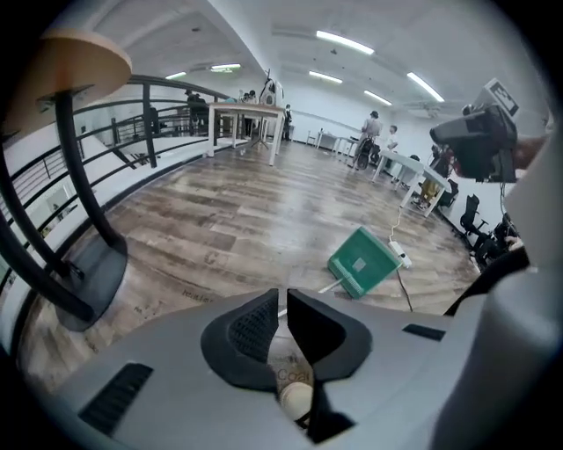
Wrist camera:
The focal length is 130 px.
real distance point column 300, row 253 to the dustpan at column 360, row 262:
1.0 ft
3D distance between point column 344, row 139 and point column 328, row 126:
6.9 ft
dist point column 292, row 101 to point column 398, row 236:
23.6 ft
